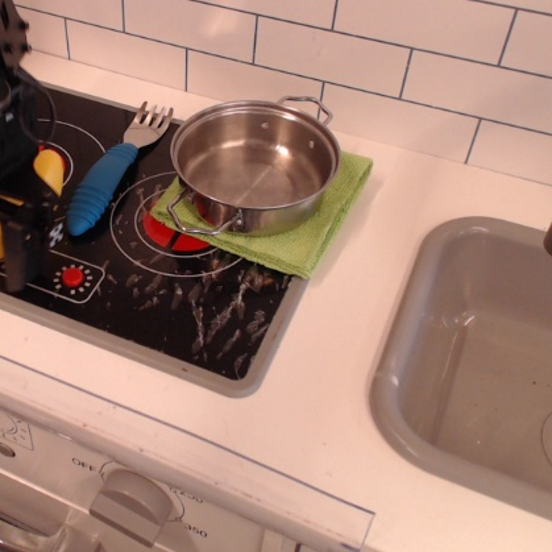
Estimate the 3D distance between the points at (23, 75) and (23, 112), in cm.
1.9
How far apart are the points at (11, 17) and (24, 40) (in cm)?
2.7
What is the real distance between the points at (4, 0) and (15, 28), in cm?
2.3
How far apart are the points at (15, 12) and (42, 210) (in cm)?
9.9
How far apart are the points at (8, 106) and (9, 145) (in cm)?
2.3
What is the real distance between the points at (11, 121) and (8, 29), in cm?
5.2
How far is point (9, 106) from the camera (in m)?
0.41
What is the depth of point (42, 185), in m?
0.42
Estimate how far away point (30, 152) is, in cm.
44.0
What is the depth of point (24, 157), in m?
0.43
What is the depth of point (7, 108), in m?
0.41
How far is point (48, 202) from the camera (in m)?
0.41
